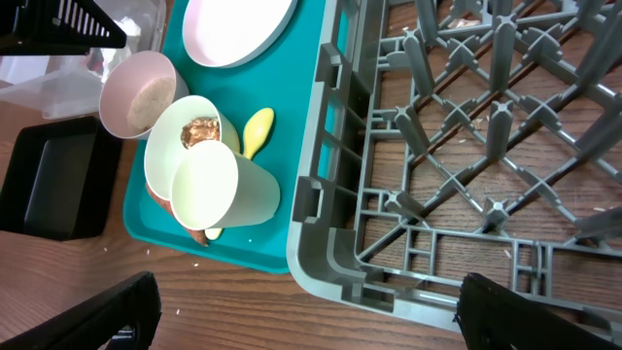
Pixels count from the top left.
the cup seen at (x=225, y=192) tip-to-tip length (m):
0.10
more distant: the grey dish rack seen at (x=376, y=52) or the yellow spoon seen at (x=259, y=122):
yellow spoon
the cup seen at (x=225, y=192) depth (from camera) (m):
0.26
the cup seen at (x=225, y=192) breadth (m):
0.07
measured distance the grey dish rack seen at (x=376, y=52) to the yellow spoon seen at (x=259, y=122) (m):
0.14
